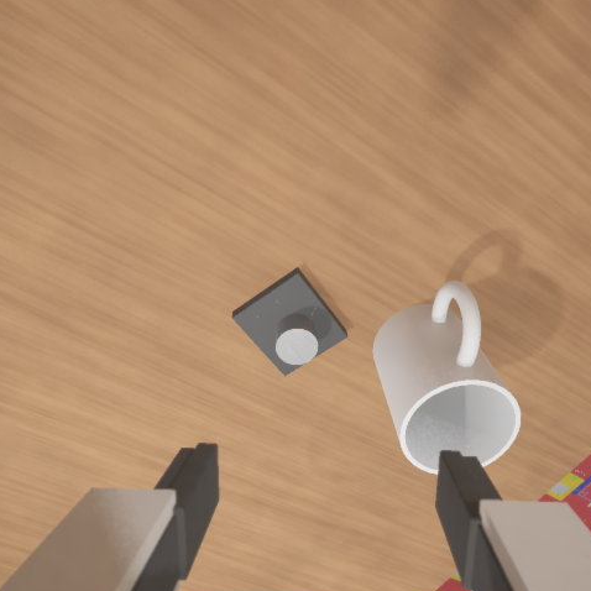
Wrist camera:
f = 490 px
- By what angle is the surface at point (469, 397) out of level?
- 90 deg.
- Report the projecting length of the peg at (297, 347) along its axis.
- 21 millimetres.
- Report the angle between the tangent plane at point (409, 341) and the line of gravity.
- 0 deg.
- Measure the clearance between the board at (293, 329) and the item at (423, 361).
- 23 millimetres.
